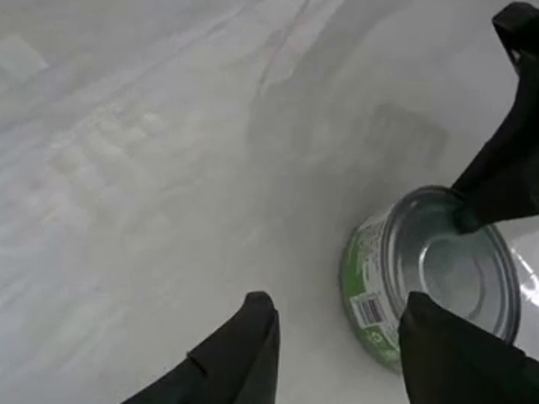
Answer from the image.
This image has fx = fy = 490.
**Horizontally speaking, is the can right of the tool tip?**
yes

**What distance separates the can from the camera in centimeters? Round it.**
22 centimetres

